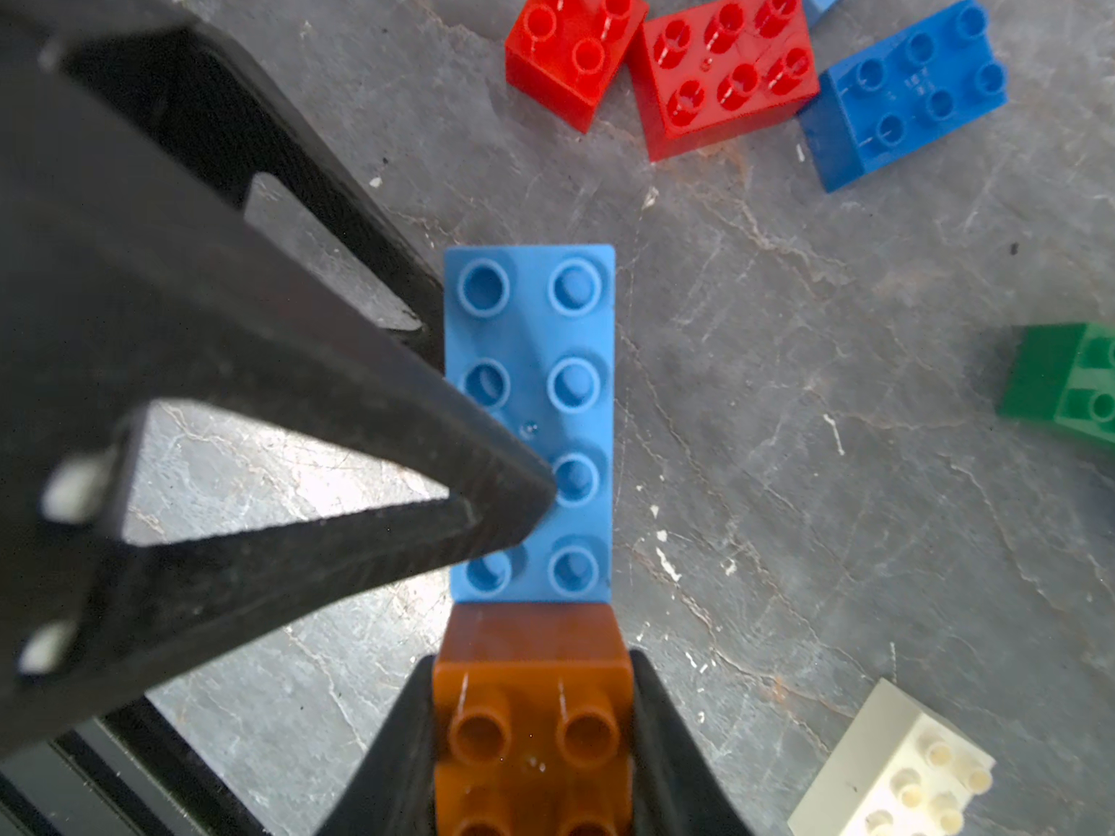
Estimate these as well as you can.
**Question:** Suppose a sheet of paper hides the photo's right half. Would most of the blue brick at [926, 79] be hidden?
**Answer:** yes

**Question:** If you listed the objects in the order a Hebrew reader scans a line, which comes first, the blue brick at [926, 79] or the green brick at [1099, 382]?
**Answer:** the green brick

**Question:** If a card slides sideways across the lens and the orange brick at [531, 668] is still visible after the green brick at [1099, 382] is hidden, which side did the card come from, right or left?
**Answer:** right

**Question:** Flicking between left and right images of a stereo camera here, which would appear to jump less: the orange brick at [531, 668] or the blue brick at [926, 79]?
**Answer:** the blue brick

